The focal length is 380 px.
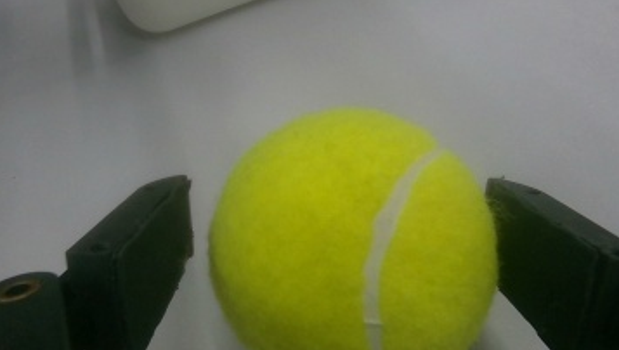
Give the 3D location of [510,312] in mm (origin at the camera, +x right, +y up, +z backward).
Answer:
(61, -42, -115)

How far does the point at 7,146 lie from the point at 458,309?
0.656 ft

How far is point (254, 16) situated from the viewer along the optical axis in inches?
8.02

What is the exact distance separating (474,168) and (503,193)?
0.06m

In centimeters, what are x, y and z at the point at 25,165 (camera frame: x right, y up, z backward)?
(-12.7, 0.4, -16.4)

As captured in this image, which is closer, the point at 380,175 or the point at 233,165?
the point at 380,175

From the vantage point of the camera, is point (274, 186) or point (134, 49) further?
point (134, 49)

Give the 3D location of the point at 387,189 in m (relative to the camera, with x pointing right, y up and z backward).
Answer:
(0.014, -0.003, -0.068)

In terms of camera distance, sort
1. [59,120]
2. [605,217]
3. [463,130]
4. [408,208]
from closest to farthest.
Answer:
1. [408,208]
2. [605,217]
3. [463,130]
4. [59,120]

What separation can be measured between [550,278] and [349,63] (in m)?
0.13

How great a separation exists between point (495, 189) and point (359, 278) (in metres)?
0.05

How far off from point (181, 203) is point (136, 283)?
2.5 centimetres

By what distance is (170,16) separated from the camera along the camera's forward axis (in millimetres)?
190

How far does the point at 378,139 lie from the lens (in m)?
0.07

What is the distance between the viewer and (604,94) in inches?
6.08

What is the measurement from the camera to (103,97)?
0.18m

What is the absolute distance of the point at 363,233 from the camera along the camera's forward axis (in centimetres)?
6.4

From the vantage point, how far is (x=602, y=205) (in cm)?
13.0

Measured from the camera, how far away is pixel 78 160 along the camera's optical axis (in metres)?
0.16

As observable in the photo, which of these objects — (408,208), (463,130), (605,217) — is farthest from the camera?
(463,130)

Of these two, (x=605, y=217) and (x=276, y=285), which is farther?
(x=605, y=217)

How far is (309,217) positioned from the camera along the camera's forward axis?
0.07 meters

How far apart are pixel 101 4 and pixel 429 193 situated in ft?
0.80
